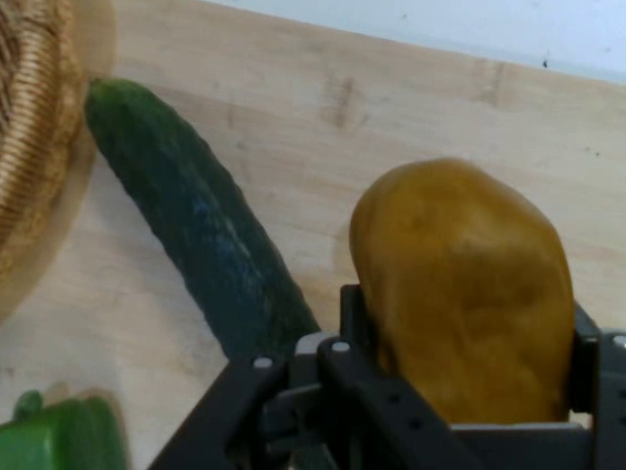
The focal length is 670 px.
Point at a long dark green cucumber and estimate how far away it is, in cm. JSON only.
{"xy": [201, 227], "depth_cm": 27.3}
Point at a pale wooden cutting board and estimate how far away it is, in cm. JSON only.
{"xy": [339, 93], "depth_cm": 31.7}
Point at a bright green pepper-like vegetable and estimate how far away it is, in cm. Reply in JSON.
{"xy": [51, 438], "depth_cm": 24.9}
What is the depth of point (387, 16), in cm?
32.3
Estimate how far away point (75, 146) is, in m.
0.327
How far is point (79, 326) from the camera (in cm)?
31.8
